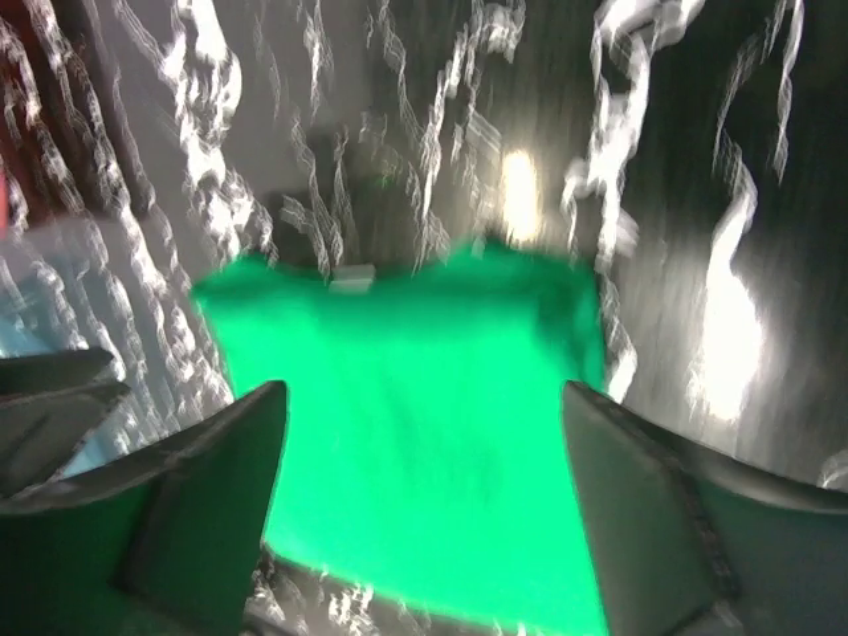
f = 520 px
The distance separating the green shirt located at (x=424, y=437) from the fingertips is 4.0 in.
